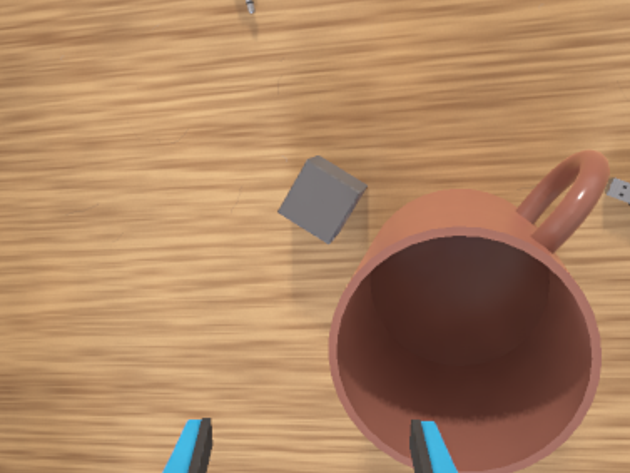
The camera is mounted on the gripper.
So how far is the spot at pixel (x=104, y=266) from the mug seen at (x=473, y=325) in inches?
Just about 8 inches.

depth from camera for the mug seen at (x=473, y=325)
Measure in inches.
13 inches or so.

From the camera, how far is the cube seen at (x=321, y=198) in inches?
Looks like 12 inches.

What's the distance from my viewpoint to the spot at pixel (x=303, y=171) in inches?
Approximately 12 inches.

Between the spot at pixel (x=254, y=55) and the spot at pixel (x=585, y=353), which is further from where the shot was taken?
I think the spot at pixel (x=254, y=55).

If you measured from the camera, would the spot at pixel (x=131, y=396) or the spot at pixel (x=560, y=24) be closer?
I'd say the spot at pixel (x=560, y=24).

